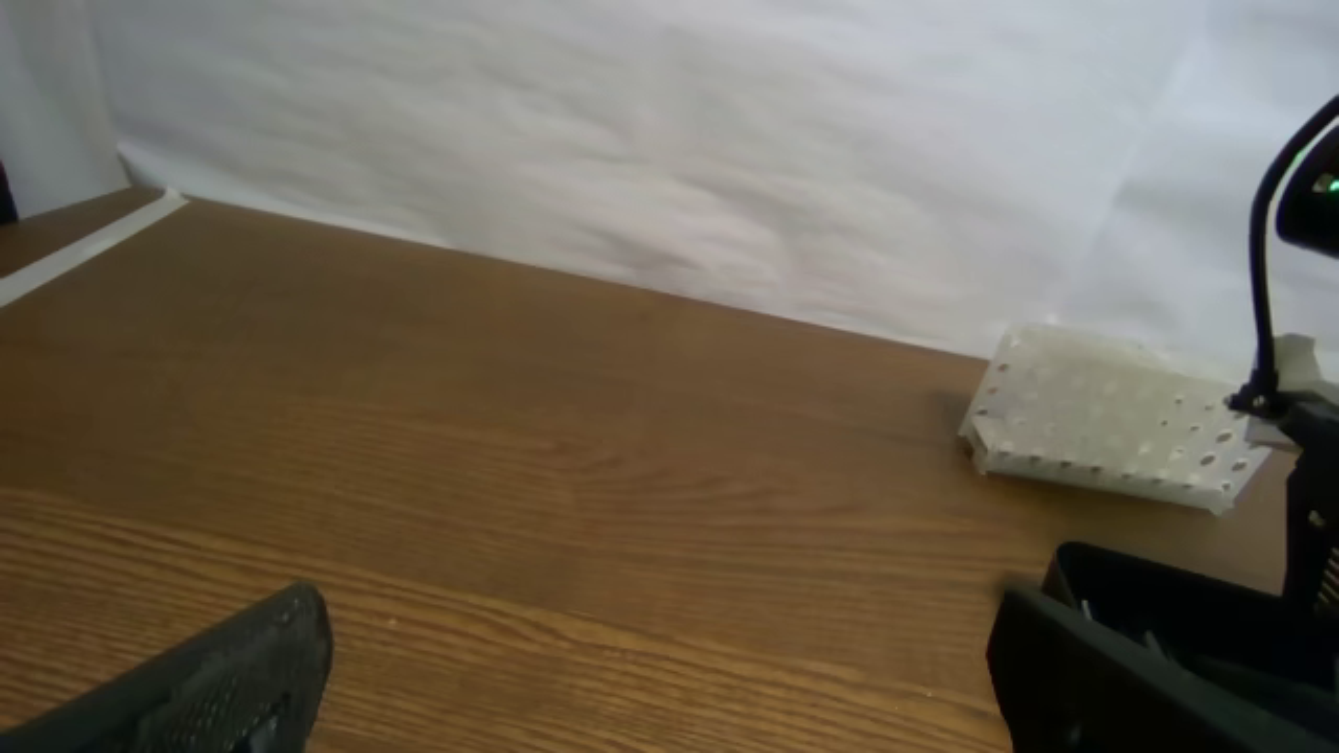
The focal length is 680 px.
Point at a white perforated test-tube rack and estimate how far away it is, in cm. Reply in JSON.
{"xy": [1095, 417], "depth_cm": 44.0}
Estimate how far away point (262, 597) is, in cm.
29.0
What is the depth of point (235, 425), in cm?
38.1
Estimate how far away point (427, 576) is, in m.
0.31
